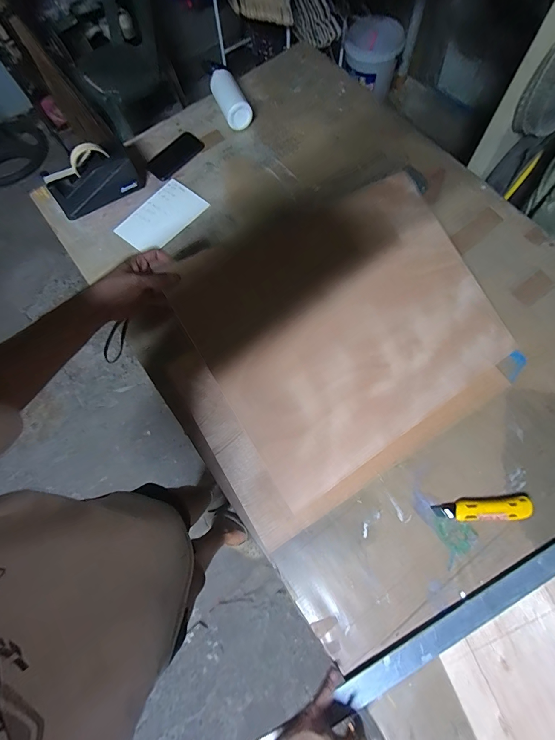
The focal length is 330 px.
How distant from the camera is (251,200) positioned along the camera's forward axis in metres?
0.806

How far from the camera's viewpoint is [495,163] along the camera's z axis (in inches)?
45.56

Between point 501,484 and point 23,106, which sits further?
point 23,106

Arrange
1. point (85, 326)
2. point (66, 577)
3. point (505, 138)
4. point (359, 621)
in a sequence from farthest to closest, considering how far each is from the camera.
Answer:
point (505, 138)
point (359, 621)
point (85, 326)
point (66, 577)

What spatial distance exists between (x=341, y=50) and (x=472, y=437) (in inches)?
83.53

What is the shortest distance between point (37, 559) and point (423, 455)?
0.579 meters

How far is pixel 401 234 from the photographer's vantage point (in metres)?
0.645

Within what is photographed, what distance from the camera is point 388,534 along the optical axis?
0.578 m

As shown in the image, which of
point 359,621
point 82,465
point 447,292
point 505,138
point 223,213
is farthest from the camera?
point 82,465

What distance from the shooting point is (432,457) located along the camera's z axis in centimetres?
61.1

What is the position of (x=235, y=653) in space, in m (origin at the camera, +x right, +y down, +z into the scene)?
(-0.155, 1.037, 1.207)

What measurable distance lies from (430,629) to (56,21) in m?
3.000

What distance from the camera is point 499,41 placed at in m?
1.629

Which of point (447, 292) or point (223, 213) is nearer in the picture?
point (447, 292)

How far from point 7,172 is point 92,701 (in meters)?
2.629

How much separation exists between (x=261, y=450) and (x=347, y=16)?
88.17 inches

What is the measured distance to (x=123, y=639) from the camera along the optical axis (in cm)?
34.8

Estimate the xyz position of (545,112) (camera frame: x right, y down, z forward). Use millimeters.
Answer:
(809, -777, 998)

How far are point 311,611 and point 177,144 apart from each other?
1114 millimetres

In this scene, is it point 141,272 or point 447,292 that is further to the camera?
point 447,292

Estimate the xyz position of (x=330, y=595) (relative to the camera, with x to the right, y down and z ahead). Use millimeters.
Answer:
(90, 380, 558)

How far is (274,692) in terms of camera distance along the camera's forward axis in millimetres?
1167

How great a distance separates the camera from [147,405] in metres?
1.464
